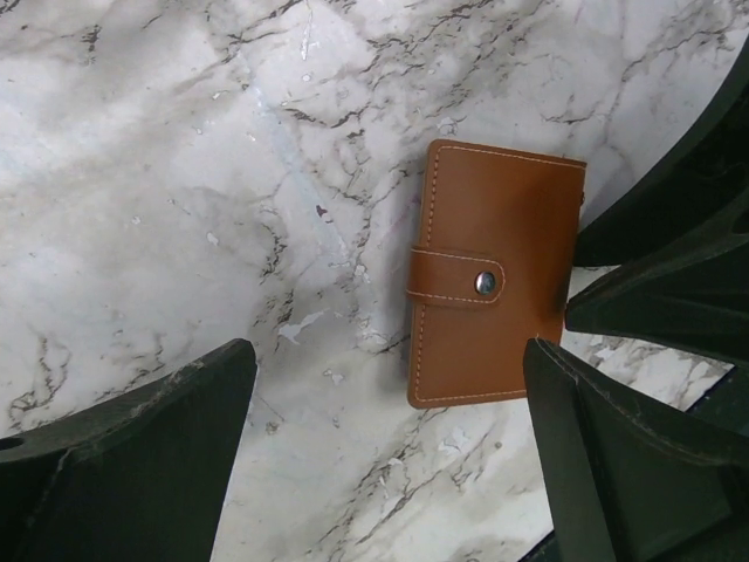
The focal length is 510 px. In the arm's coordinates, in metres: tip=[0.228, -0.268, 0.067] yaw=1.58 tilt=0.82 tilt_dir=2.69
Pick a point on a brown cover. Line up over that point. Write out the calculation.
Brown cover: at (502, 198)
Where the gripper would land: (335, 316)
Error right in the picture ≈ 0.063 m
Error up in the picture ≈ 0.045 m
Picture right, in the arm's axes = (cos(yaw), sin(yaw)) = (cos(1.58), sin(1.58)) = (-0.009, 1.000)
Picture up, in the arm's axes = (-sin(yaw), cos(yaw)) = (-1.000, -0.009)
Move = error right × picture right + error up × picture up = 0.063 × (-0.009, 1.000) + 0.045 × (-1.000, -0.009) = (-0.046, 0.063) m
New position = tip + move = (0.228, -0.268) + (-0.046, 0.063) = (0.182, -0.205) m
Length of the move = √((-0.046)² + 0.063²) = 0.078 m
Lined up before moving (within 0.02 m)? 0.078 ≥ 0.02, so no
